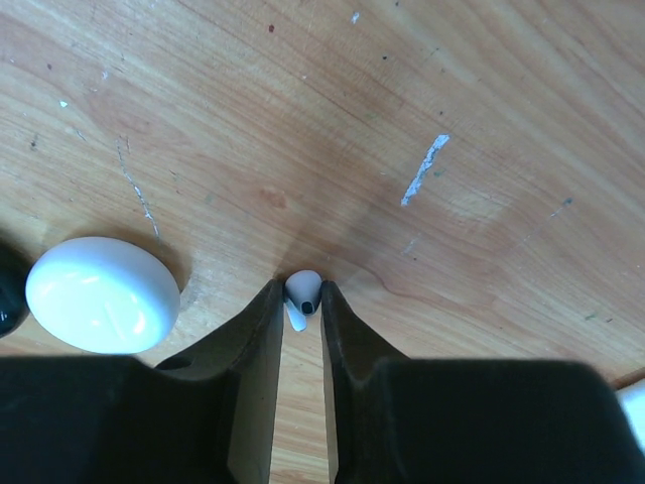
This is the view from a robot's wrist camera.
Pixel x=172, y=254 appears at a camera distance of 141 mm.
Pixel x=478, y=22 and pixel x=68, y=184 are 126 mm apart.
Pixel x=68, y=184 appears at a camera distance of 122 mm.
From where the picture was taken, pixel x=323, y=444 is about 236 mm away.
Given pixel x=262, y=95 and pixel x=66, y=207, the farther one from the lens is pixel x=66, y=207.
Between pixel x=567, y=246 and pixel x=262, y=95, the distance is 118 mm.
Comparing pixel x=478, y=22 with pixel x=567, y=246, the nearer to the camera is pixel x=478, y=22.
